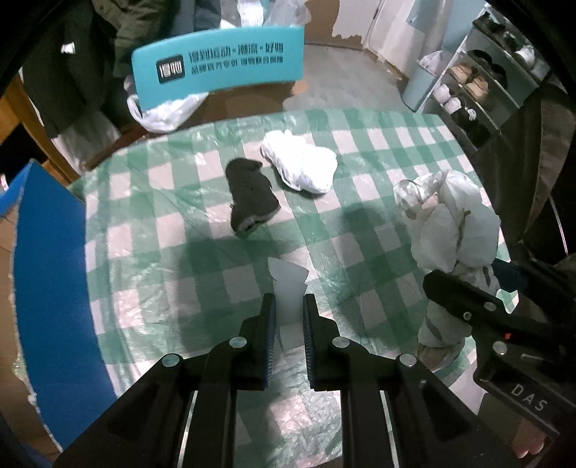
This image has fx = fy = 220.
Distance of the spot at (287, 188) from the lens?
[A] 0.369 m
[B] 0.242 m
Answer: B
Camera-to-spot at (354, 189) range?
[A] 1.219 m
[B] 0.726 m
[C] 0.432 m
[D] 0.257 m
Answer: D
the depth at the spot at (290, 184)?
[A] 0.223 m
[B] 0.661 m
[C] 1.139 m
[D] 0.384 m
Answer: A
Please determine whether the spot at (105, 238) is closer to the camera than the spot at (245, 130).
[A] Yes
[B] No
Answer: A
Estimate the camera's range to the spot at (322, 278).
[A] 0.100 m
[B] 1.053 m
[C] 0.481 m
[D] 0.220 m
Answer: D
